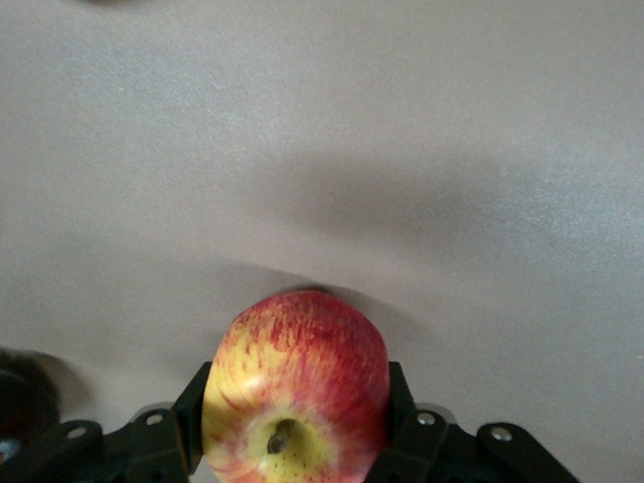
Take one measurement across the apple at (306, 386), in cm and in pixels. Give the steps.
Physical size ≈ 5.9 cm
Edge pixels: (206, 386), (388, 386)
Apparent size = 388 − 206 = 182 px
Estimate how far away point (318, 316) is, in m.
0.132
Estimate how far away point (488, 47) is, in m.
0.149
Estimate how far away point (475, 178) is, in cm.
16.0
